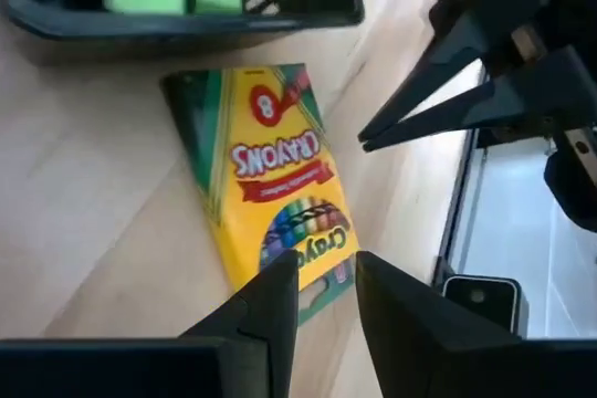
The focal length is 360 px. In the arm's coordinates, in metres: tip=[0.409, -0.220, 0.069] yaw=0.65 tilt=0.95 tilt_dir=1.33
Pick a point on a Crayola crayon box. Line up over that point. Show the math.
Crayola crayon box: at (243, 110)
Spot straight below the gripper: (245, 266)
Gap right in the picture ≈ -0.004 m
Gap up in the picture ≈ 0.061 m
Picture right, in the arm's axes = (cos(yaw), sin(yaw)) = (cos(0.65), sin(0.65)) = (0.796, 0.605)
Picture up, in the arm's axes = (-sin(yaw), cos(yaw)) = (-0.605, 0.796)
Move = gap right × picture right + gap up × picture up = -0.004 × (0.796, 0.605) + 0.061 × (-0.605, 0.796) = (-0.040, 0.046) m
Target = tip + move = (0.409, -0.220) + (-0.040, 0.046) = (0.369, -0.174) m
Length of the move = √((-0.040)² + 0.046²) = 0.061 m
Lined up before the move (within 0.02 m)? 0.061 ≥ 0.02, so no
